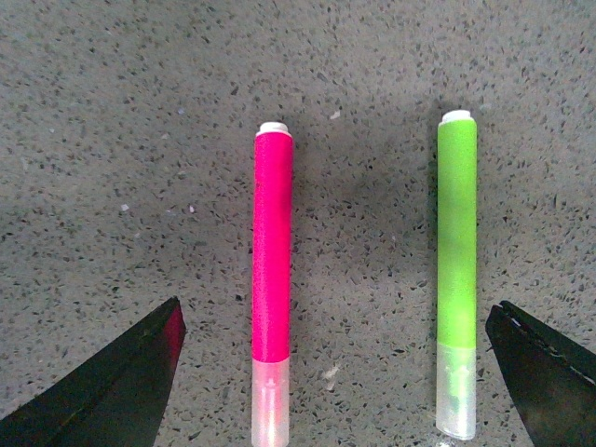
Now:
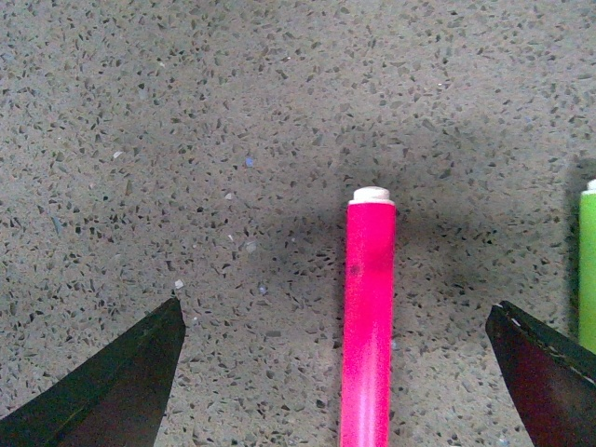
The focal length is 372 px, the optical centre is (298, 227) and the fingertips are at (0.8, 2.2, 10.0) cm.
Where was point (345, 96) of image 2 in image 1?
[255, 56]
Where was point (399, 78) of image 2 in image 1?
[298, 41]
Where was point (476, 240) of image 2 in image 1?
[360, 166]
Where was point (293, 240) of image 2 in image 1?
[216, 169]
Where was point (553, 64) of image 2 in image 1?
[418, 29]
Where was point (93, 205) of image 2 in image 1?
[54, 146]
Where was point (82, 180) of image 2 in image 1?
[44, 126]
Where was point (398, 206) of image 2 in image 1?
[297, 140]
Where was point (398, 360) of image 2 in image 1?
[300, 261]
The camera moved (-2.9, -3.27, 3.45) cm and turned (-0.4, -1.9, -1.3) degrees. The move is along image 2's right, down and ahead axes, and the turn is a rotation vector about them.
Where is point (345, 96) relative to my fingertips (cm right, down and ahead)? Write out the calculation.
Same point in image 1: (255, 56)
Lens distortion: small
Corrected for the turn = (255, 56) rotated by (0.4, 1.9, 1.3) degrees = (271, 53)
Parallax in x = 271 - 345 = -74 px
Pixels from centre = 271 - 298 = -27 px
Depth = (focal length * move right - pixels from centre * move ahead) / parallax = (372 * (-2.9) - (-27) * 3.45) / (-74) = (-1078.8 - (-93.15)) / (-74) = -985.65 / (-74) = 13.3 cm
Right of the camera = (x - centre x) * depth / focal length = (345 - 298) * 13.3 / 372 = 1.7 cm
Down from the camera = (y - centre y) * depth / focal length = (96 - 227) * 13.3 / 372 = -4.7 cm
From the fingertips = (right, down, depth) - fingertips = (1.7, -4.7, 13.3) - (0.8, 2.2, 10.0) = (0.9, -6.9, 3.3) cm
Between the fingers? no
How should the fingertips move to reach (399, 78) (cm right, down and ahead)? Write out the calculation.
Same point in image 1: (298, 41)
Lens distortion: small
Corrected for the turn = (298, 41) rotated by (0.4, 1.9, 1.3) degrees = (315, 38)
Parallax in x = 315 - 399 = -84 px
Pixels from centre = 315 - 298 = 17 px
Depth = (focal length * move right - pixels from centre * move ahead) / parallax = (372 * (-2.9) - 17 * 3.45) / (-84) = (-1078.8 - 58.65) / (-84) = -1137.45 / (-84) = 13.5 cm
Right of the camera = (x - centre x) * depth / focal length = (399 - 298) * 13.5 / 372 = 3.7 cm
Down from the camera = (y - centre y) * depth / focal length = (78 - 227) * 13.5 / 372 = -5.4 cm
From the fingertips = (right, down, depth) - fingertips = (3.7, -5.4, 13.5) - (0.8, 2.2, 10.0) = (2.9, -7.6, 3.5) cm
Between the fingers? no
